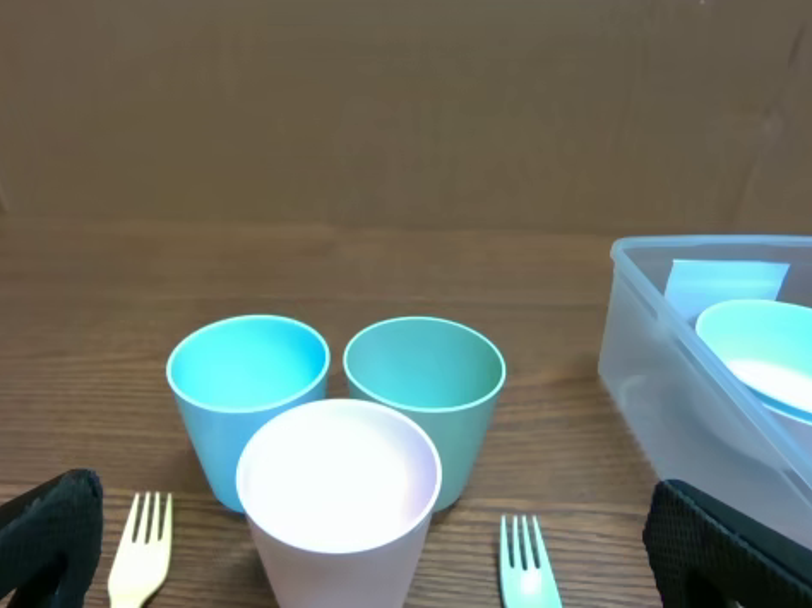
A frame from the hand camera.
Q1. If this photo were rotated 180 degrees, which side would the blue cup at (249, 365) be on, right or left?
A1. Right.

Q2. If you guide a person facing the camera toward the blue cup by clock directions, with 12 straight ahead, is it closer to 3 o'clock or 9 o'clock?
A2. 3 o'clock.

